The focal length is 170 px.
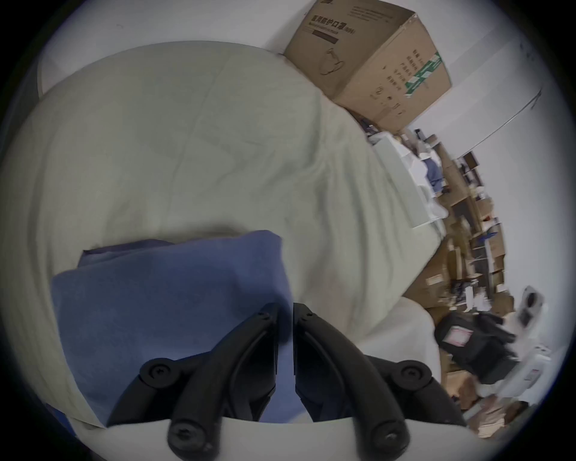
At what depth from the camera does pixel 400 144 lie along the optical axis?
43.3cm

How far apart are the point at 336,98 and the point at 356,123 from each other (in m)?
0.12

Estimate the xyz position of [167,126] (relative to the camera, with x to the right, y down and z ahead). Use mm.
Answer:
(-173, -151, 174)

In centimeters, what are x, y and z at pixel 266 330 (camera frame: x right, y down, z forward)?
(-1.1, 4.9, 7.5)

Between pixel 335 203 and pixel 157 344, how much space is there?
0.28 metres

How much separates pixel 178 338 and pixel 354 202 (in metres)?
0.30

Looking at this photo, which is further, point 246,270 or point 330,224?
point 330,224

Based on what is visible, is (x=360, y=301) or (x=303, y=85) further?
(x=303, y=85)

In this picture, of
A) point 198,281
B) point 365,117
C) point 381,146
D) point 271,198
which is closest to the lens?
point 198,281

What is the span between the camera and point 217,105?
23.0 centimetres

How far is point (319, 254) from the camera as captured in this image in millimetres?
208

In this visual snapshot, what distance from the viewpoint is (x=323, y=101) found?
0.43m

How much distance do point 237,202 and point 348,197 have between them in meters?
0.19

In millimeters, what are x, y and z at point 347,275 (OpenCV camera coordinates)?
(80, 60, 216)

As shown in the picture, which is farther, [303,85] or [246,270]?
[303,85]

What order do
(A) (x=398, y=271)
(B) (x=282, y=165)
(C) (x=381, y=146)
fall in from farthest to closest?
(C) (x=381, y=146), (A) (x=398, y=271), (B) (x=282, y=165)

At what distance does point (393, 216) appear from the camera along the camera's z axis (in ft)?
1.11

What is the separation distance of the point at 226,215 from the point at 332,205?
154 mm

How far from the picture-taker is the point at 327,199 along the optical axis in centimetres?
24.9

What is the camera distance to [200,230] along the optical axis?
154mm

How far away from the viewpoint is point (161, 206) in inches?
5.62

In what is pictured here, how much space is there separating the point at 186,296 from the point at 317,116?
0.44 metres

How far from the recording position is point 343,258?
224 millimetres
